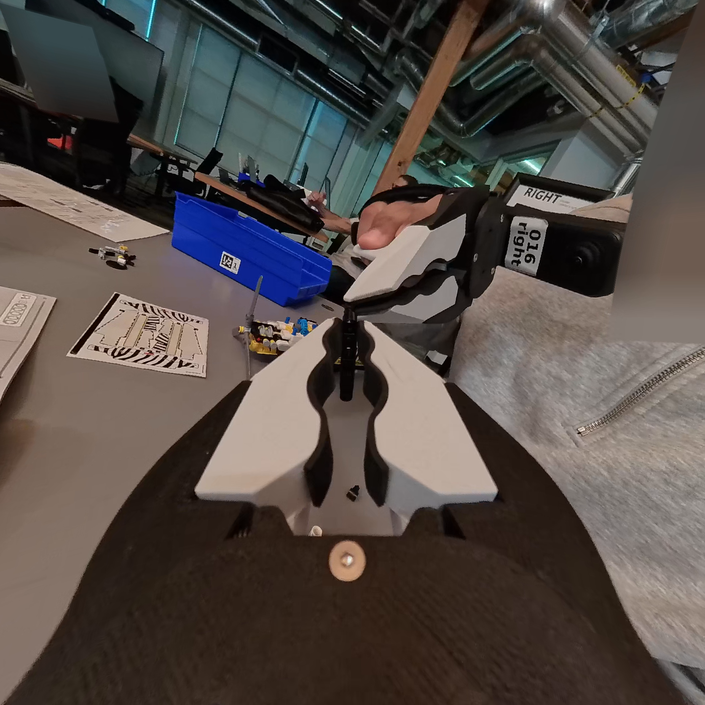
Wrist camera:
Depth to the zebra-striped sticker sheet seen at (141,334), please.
319 millimeters
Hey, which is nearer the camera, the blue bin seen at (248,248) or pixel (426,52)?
the blue bin seen at (248,248)
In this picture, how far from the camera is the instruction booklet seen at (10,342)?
229 millimeters
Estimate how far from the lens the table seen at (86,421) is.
206 millimeters
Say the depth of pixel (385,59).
3829 millimeters
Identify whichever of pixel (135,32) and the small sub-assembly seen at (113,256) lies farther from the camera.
pixel (135,32)
